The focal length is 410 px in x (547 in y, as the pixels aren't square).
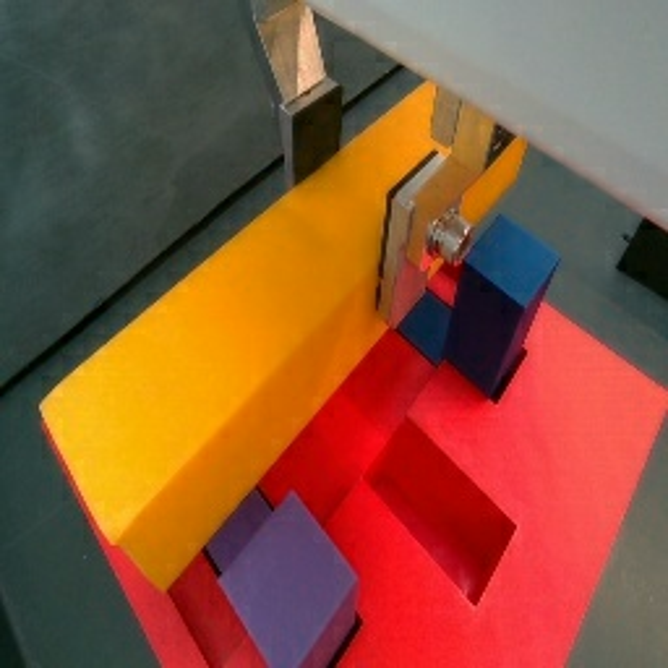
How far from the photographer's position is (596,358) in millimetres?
214

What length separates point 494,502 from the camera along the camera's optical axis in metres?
0.18

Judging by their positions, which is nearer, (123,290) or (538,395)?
(538,395)

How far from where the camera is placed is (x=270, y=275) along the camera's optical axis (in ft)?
0.39

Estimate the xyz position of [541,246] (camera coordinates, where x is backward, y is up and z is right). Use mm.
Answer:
(-176, 29, 93)

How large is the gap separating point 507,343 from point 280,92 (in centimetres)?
12.2

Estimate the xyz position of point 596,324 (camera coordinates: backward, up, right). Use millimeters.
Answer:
(-291, 7, 194)

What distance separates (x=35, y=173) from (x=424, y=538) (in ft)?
1.04

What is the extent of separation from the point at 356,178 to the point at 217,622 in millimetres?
148

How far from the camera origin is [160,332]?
10.8cm

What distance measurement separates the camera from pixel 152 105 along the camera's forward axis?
32.5 cm

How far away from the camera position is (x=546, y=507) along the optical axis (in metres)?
0.18

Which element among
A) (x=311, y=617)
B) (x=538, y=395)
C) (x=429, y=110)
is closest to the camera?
(x=311, y=617)

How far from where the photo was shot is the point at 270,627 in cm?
11.3

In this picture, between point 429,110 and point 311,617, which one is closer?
point 311,617

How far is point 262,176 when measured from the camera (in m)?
0.39

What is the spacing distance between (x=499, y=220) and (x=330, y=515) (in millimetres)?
128

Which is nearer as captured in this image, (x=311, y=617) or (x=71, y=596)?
(x=311, y=617)

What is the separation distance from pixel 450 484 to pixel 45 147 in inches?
12.51

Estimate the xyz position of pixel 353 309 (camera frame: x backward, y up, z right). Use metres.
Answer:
(-0.123, 0.006, 0.008)

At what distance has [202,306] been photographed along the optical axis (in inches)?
4.45

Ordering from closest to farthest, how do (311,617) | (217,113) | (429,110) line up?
1. (311,617)
2. (429,110)
3. (217,113)
